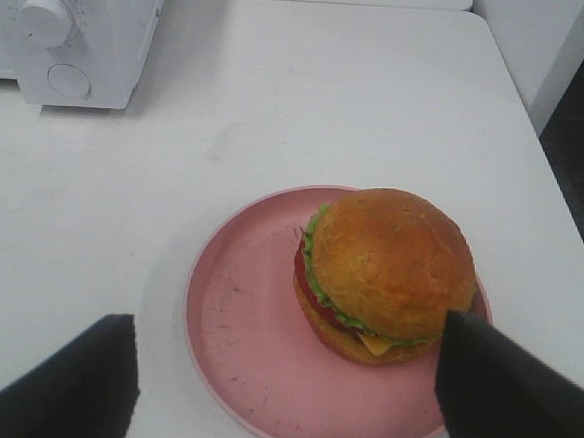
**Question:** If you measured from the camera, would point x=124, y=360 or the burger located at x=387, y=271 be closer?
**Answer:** Point x=124, y=360, it seems.

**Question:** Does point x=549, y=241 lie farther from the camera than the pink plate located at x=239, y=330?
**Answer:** yep

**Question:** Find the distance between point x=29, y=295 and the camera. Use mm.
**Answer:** About 397 mm.

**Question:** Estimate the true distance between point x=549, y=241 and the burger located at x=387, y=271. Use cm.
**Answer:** I get 22 cm.

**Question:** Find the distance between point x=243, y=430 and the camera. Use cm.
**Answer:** Depth: 34 cm.

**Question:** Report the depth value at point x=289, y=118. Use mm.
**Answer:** Looks like 540 mm.

